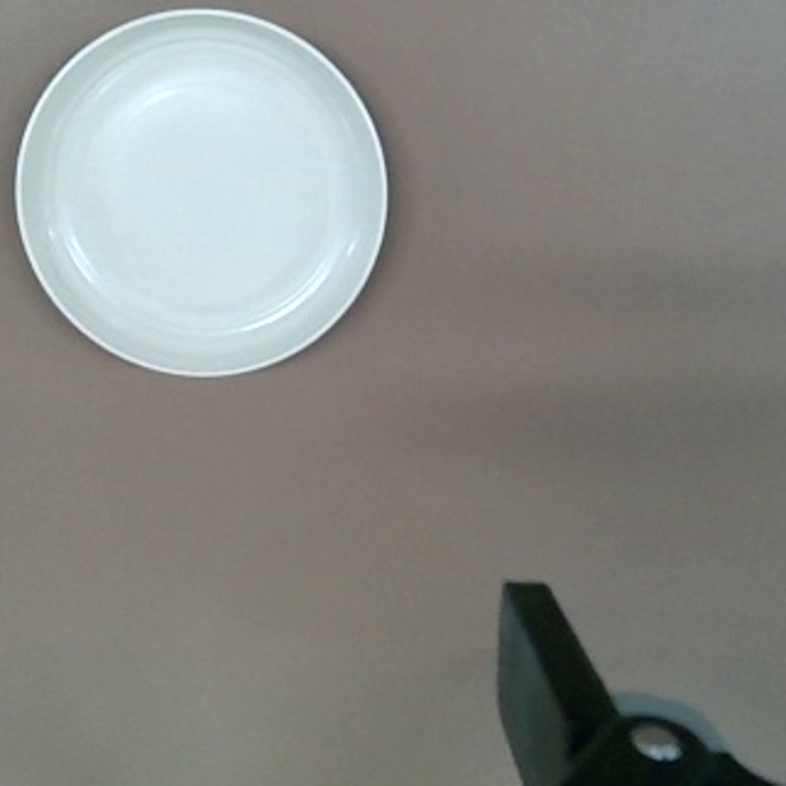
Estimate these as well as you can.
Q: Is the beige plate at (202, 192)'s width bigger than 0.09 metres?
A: yes
